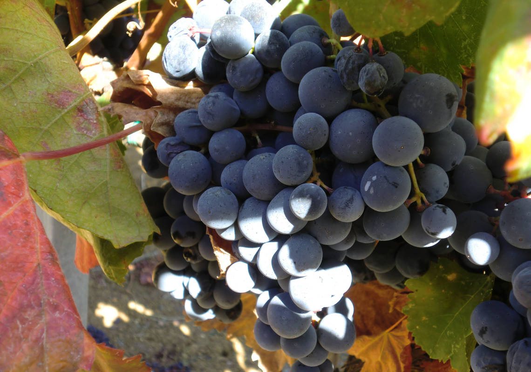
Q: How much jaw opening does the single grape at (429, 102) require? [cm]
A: About 1.5 centimetres
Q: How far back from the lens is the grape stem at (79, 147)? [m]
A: About 0.176 metres
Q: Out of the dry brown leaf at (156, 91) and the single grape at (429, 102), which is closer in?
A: The single grape
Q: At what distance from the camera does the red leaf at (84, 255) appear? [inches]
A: About 9.0 inches
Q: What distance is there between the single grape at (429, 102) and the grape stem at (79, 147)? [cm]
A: About 10.0 centimetres
